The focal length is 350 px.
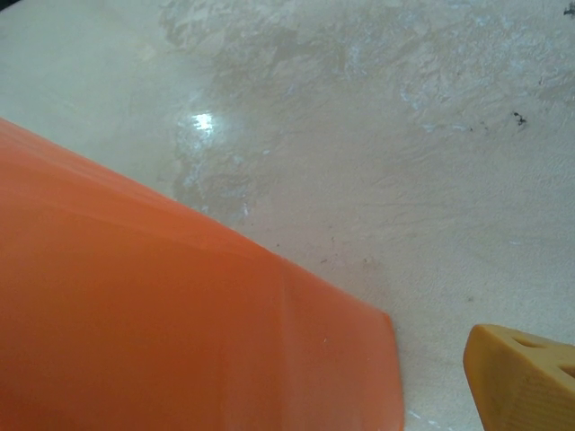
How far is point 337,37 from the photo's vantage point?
0.877 feet

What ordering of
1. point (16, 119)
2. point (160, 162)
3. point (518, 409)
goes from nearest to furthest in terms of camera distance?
point (518, 409), point (160, 162), point (16, 119)

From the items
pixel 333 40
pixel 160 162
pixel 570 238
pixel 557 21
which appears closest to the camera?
pixel 570 238

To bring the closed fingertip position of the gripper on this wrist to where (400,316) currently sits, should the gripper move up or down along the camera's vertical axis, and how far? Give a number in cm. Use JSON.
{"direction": "down", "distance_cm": 2.5}

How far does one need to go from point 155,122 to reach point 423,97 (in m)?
0.234

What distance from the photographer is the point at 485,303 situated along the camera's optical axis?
186 millimetres

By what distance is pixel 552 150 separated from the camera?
0.190 meters

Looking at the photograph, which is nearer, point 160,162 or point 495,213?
point 495,213

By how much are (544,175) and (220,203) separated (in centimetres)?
20.9

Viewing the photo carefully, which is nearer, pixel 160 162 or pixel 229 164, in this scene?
pixel 229 164

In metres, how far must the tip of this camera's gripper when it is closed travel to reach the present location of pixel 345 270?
0.133

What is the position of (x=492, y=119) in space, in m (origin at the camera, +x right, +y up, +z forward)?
(0.122, 0.055, 0.207)

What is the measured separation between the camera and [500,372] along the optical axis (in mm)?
78

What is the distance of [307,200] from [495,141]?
0.389ft

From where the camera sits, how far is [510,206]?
0.193 m

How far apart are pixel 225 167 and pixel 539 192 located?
8.20 inches

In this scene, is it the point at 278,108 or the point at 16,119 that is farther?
the point at 16,119

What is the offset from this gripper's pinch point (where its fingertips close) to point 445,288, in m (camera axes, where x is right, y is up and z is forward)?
(0.088, -0.008, 0.102)

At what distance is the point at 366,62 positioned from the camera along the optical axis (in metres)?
0.252

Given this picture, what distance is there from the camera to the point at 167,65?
1.127 feet

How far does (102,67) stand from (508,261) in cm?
42.4

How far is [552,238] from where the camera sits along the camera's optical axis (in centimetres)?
18.1

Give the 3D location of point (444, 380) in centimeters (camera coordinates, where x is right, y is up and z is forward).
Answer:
(8.4, -8.8, 18.6)

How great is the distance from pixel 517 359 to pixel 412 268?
5.35 inches

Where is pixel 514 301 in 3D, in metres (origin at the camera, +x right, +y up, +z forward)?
(0.118, -0.045, 0.181)

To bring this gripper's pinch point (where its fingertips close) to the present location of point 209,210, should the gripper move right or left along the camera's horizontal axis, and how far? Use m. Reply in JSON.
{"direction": "left", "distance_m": 0.060}

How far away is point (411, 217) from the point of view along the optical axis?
0.699 feet
